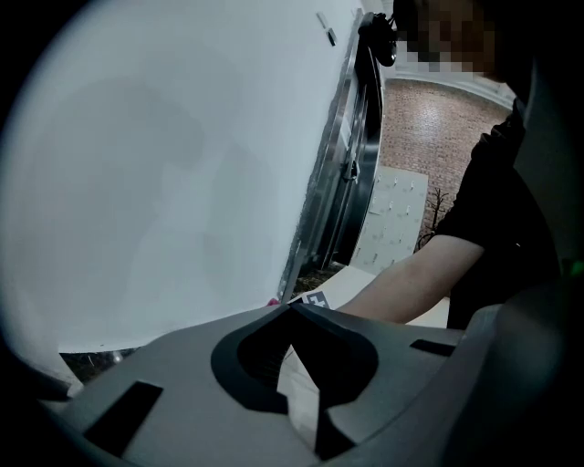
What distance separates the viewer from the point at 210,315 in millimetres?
270

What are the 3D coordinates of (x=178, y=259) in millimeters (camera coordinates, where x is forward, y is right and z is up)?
(196, -196, -49)

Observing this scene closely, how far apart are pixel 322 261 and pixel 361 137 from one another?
1.617m

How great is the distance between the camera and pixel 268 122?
0.870 ft

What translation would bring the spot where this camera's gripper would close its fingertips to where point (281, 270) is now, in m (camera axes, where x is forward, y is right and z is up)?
(0.376, -0.048, -0.089)

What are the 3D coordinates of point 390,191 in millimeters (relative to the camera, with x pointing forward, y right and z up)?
(1901, 1553, 637)

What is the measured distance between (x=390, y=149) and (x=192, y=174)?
10.883 feet

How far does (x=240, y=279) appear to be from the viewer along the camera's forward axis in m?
0.331

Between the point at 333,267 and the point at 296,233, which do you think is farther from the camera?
the point at 333,267

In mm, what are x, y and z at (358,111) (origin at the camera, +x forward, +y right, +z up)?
(1204, 749, 1366)

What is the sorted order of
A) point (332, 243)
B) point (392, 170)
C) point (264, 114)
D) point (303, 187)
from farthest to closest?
point (392, 170), point (332, 243), point (303, 187), point (264, 114)

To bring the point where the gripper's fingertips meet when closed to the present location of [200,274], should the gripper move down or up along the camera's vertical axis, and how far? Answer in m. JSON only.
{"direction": "down", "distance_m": 0.032}

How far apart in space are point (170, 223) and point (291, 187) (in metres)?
0.318

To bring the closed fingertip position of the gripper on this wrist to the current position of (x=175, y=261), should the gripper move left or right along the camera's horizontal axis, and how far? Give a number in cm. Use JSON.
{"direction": "left", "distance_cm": 20.7}

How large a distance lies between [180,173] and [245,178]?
12.5 cm

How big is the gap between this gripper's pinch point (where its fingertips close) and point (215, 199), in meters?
0.220

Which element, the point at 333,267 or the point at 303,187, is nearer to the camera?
the point at 303,187

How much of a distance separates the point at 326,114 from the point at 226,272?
63.6cm

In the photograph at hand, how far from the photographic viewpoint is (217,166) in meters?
0.214

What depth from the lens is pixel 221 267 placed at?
275 millimetres

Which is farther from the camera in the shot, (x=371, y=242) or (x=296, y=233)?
(x=371, y=242)

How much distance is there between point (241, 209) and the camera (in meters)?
0.282

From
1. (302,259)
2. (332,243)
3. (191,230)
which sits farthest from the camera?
(332,243)

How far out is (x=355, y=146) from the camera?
4.321ft

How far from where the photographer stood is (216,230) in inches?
9.73

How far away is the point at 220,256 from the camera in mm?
269

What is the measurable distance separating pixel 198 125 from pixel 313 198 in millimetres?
396
